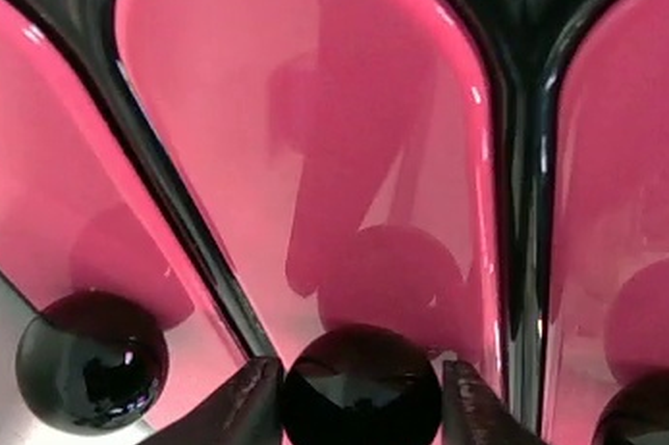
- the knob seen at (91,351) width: 0.029m
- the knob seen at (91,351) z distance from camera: 0.149m
